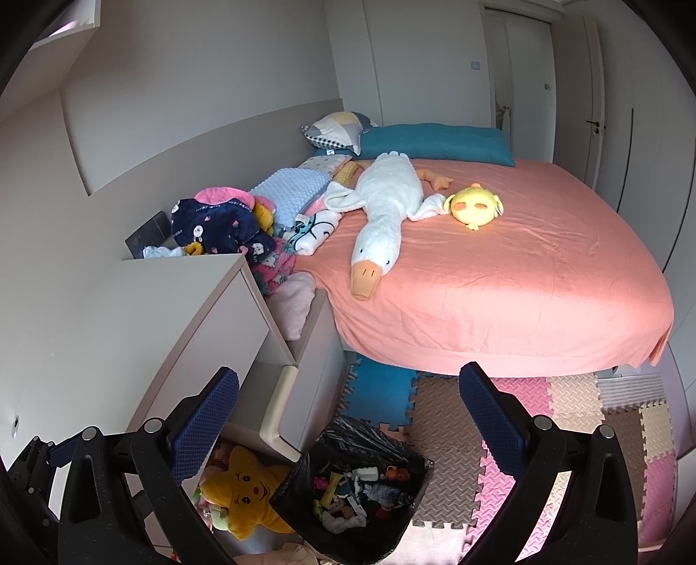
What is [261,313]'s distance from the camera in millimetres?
492

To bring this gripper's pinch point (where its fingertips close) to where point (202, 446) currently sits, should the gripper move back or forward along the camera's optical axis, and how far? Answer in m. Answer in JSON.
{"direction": "back", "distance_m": 0.058}

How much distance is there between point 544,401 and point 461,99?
2.688 metres

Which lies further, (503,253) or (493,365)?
(493,365)

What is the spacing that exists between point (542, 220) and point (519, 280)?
1.509 feet

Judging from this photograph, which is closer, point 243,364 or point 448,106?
point 243,364

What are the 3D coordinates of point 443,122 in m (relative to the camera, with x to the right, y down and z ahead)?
(0.985, -1.743, 2.214)

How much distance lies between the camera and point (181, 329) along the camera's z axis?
0.305m

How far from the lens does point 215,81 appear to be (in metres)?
0.765

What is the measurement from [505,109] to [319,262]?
3.829 metres

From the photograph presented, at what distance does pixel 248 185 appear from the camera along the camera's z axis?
110.6cm

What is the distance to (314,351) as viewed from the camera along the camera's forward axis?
739 mm

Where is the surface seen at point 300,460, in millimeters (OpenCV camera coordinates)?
(-129, 460, 621)

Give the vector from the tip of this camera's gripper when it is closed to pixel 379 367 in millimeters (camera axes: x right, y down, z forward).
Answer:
(127, 270, 933)

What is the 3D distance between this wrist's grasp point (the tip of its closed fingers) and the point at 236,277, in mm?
336

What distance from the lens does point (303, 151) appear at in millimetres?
1593

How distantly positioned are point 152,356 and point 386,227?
67.9cm

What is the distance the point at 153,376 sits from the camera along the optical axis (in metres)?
0.250

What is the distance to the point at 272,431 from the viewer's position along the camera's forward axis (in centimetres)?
50.4

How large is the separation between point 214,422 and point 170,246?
0.860 metres

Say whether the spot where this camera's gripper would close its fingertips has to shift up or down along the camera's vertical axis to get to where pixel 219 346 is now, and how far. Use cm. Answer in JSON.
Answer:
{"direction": "down", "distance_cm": 4.7}

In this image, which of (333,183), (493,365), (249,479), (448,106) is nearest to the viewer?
(249,479)

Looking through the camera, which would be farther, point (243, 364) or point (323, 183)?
point (323, 183)

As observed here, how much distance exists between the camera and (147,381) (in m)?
0.244

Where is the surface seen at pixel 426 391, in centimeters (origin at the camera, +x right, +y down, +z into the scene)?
(29.6, 37.6, 93.6)

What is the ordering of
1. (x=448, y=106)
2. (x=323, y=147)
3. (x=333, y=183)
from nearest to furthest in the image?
(x=333, y=183), (x=323, y=147), (x=448, y=106)

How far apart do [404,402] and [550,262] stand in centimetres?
72.3
